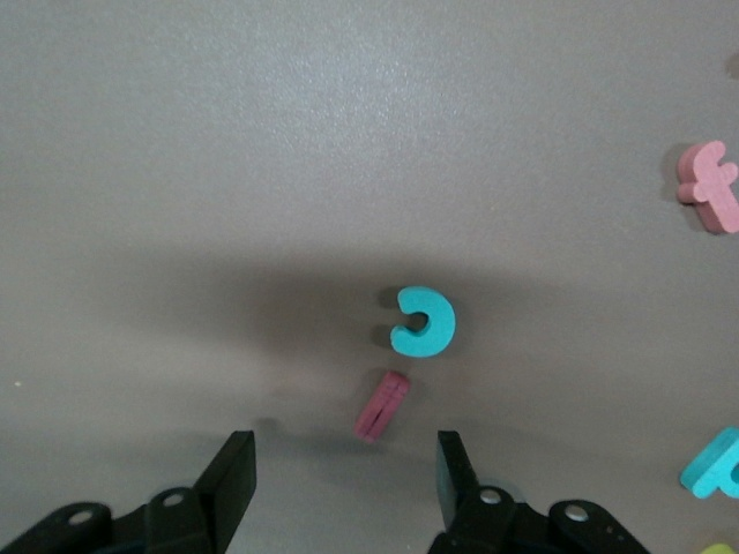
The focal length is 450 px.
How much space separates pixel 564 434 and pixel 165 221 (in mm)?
168

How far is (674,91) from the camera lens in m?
0.152

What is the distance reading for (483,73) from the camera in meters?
0.148

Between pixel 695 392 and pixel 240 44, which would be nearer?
pixel 240 44

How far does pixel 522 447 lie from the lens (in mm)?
175

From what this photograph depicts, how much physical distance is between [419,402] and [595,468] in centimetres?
7.8

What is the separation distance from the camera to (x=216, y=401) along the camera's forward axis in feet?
0.540

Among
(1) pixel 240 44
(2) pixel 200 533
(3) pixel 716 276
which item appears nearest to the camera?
(2) pixel 200 533

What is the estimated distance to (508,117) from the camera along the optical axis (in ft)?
0.495

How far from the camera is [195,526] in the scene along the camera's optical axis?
96mm

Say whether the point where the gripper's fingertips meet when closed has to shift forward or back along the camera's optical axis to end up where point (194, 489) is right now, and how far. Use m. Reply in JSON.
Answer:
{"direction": "back", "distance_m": 0.047}

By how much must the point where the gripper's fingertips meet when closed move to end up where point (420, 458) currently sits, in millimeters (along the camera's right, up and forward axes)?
(29, -7, 9)

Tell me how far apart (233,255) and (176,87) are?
57 mm

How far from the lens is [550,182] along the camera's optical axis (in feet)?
0.512

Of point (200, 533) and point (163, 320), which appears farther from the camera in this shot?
point (163, 320)

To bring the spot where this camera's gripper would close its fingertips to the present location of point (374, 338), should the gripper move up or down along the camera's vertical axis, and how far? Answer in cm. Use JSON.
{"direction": "up", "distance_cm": 4.2}

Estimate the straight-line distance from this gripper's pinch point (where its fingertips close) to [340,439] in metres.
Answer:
0.007

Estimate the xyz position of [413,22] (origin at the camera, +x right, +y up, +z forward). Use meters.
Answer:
(0.013, 0.084, 0.144)

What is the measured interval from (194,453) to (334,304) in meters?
0.078

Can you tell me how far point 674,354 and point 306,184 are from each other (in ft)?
0.502

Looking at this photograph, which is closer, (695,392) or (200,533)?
(200,533)

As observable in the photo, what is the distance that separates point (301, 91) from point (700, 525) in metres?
0.233

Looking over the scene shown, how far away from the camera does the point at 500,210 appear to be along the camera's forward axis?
0.157 metres

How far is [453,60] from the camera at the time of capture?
147 millimetres

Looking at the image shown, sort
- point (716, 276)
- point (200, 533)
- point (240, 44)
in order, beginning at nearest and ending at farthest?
point (200, 533) → point (240, 44) → point (716, 276)

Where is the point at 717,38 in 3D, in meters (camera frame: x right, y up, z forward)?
(0.116, 0.082, 0.150)

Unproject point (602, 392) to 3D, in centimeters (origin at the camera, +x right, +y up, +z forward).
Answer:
(8.9, -4.3, 17.2)
